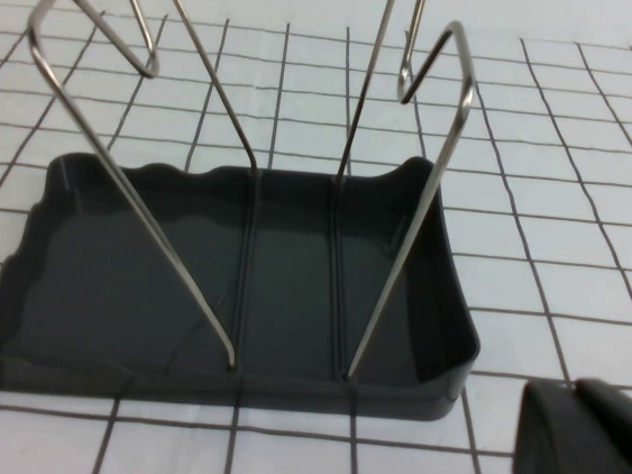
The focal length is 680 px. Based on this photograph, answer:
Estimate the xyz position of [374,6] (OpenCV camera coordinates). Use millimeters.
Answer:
(46, -181, 541)

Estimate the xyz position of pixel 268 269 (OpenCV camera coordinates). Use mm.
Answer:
(-24, 16, 346)

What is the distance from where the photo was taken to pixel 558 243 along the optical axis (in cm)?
38.9

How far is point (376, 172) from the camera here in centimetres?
42.1

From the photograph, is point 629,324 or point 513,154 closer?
point 629,324

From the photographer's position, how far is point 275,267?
346 millimetres

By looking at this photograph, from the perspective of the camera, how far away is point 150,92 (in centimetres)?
45.5

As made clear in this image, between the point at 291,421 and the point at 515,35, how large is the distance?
416mm

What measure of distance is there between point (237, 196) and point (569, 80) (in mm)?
297

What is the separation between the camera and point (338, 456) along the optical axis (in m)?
0.272

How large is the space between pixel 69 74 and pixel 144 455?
0.967 feet

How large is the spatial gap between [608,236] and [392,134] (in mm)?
146

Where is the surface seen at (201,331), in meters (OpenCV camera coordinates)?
(-0.052, 0.044, 0.310)

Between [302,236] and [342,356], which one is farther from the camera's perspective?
[302,236]

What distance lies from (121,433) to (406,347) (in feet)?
0.432

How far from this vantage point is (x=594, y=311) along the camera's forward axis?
35.2 centimetres

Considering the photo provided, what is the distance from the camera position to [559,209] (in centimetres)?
41.1

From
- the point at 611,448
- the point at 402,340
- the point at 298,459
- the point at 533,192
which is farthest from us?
the point at 533,192

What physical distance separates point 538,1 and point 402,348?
360mm

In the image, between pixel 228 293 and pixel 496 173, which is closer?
pixel 228 293

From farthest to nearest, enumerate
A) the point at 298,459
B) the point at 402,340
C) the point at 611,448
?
the point at 402,340 → the point at 298,459 → the point at 611,448

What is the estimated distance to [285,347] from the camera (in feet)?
1.017

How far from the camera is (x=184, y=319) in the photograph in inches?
12.38
